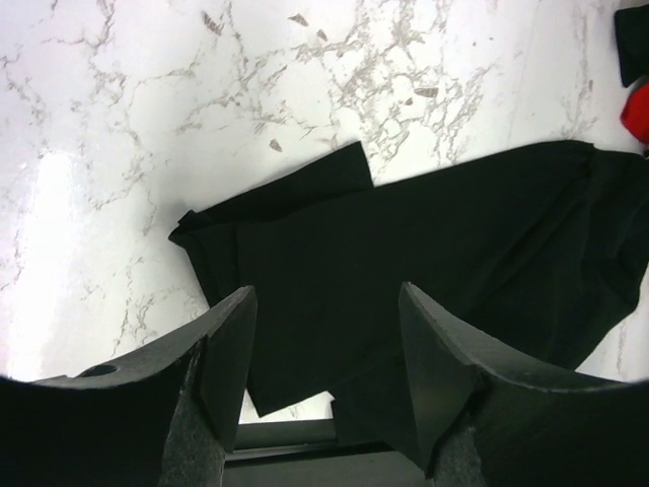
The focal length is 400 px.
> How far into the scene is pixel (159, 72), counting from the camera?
Along the camera's viewing axis, pixel (159, 72) is 24.9 cm out.
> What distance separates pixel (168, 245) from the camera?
Pixel (168, 245) sits 26.8 cm from the camera.
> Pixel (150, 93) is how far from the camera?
The camera sees pixel (150, 93) at a depth of 24.9 cm.
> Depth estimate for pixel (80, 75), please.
Looking through the camera, pixel (80, 75) is about 23.1 cm away.
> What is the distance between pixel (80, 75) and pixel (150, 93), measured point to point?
A string stretched from pixel (80, 75) to pixel (150, 93) would measure 3.8 cm.
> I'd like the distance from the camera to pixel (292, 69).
The camera's distance to pixel (292, 69) comes out to 28.8 cm.
